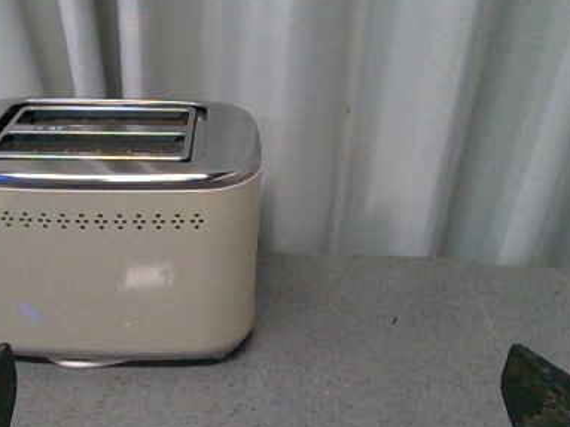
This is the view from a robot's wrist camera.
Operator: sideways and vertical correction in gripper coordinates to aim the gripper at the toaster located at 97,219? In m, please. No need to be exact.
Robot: It's 0.08 m left and 0.13 m down in the gripper's frame.
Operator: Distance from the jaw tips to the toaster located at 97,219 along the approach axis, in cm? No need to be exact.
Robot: 28 cm more.
